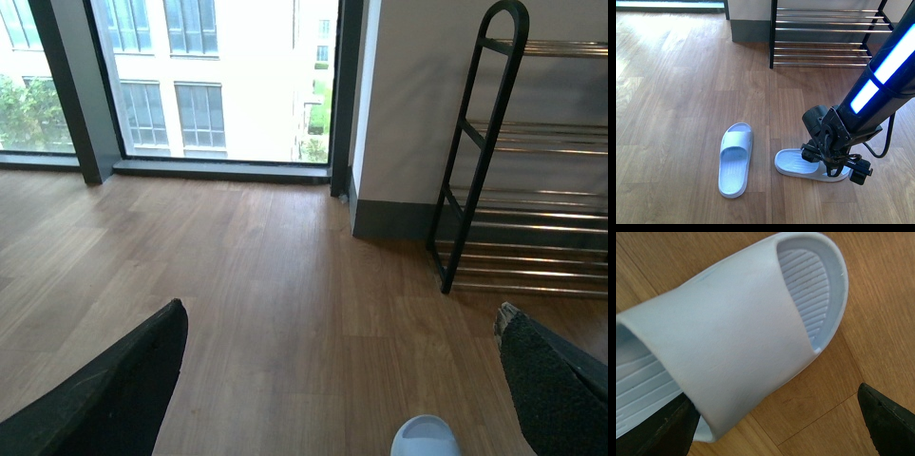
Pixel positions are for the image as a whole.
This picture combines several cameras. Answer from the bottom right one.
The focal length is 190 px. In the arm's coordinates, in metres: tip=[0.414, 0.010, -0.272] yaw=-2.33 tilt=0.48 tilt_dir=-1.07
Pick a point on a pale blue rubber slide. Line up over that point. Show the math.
Pale blue rubber slide: pixel (733, 339)
Going straight down, the gripper lands at: (778, 385)
Error right in the image ≈ -0.025 m
Error up in the image ≈ 0.026 m
Image right, in the arm's axes = (cos(yaw), sin(yaw)) = (cos(-2.33), sin(-2.33)) = (-0.688, -0.725)
Image up, in the arm's axes = (-sin(yaw), cos(yaw)) = (0.725, -0.688)
Move = error right × image right + error up × image up = -0.025 × (-0.688, -0.725) + 0.026 × (0.725, -0.688) = (0.036, 0.000) m
Target = tip + move = (0.414, 0.010) + (0.036, 0.000) = (0.450, 0.010) m
Length of the move = √(0.036² + 0.000²) = 0.036 m
Already lined up (within 0.02 m)? 0.036 ≥ 0.02, so no
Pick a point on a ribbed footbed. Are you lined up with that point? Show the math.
Ribbed footbed: pixel (810, 293)
Going straight down, the gripper lands at: (778, 385)
Error right in the image ≈ 0.029 m
Error up in the image ≈ 0.059 m
Image right, in the arm's axes = (cos(yaw), sin(yaw)) = (cos(-2.33), sin(-2.33)) = (-0.688, -0.725)
Image up, in the arm's axes = (-sin(yaw), cos(yaw)) = (0.725, -0.688)
Move = error right × image right + error up × image up = 0.029 × (-0.688, -0.725) + 0.059 × (0.725, -0.688) = (0.023, -0.062) m
Target = tip + move = (0.414, 0.010) + (0.023, -0.062) = (0.437, -0.052) m
Length of the move = √(0.023² + (-0.062)²) = 0.066 m
Lined up (within 0.02 m)? 0.066 ≥ 0.02, so no
